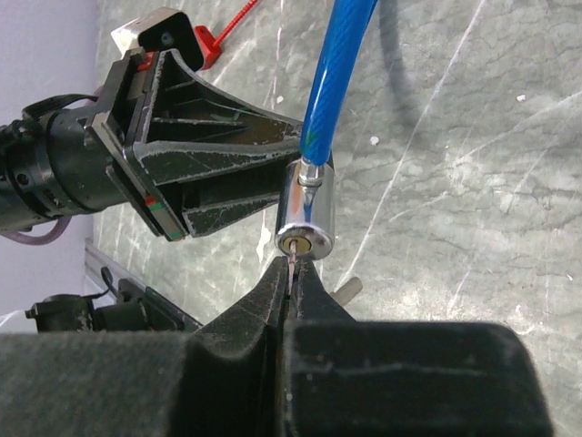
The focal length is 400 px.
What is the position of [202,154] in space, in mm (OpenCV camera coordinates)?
(-39, -28, 176)

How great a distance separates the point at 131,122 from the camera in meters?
0.19

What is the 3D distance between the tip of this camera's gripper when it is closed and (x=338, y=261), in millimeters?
166

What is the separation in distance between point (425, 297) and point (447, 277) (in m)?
0.02

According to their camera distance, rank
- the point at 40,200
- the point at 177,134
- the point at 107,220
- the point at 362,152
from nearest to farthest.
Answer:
the point at 177,134 < the point at 40,200 < the point at 362,152 < the point at 107,220

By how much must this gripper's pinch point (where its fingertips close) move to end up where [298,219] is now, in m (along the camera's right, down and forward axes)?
(0.001, -0.017, 0.003)

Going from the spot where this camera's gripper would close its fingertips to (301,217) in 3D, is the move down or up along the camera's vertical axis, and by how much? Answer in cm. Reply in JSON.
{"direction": "up", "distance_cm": 1.9}

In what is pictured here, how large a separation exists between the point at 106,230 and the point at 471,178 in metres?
0.64

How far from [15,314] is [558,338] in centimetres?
51.5

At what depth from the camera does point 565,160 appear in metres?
0.19

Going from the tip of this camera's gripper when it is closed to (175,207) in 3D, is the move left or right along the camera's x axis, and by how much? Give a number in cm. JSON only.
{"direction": "left", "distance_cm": 6.0}

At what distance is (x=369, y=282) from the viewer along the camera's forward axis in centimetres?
28.9

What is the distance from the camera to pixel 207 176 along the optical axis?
0.609ft

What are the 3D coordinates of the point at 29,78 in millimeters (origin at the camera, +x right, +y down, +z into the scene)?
(-435, -233, 672)

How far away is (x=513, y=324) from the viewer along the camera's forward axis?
0.708ft

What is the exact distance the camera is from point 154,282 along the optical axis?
0.57m

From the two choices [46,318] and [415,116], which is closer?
[415,116]

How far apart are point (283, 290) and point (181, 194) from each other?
112 mm

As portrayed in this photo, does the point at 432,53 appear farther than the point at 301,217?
Yes

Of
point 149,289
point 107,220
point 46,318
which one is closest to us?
point 46,318

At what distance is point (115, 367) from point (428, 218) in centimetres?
24.2

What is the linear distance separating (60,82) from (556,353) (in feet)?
2.62

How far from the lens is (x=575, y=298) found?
193 mm

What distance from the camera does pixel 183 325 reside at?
50.1cm

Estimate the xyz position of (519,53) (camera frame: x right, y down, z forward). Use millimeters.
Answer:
(125, -90, 207)

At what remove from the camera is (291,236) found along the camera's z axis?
155 millimetres

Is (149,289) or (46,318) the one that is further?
(149,289)
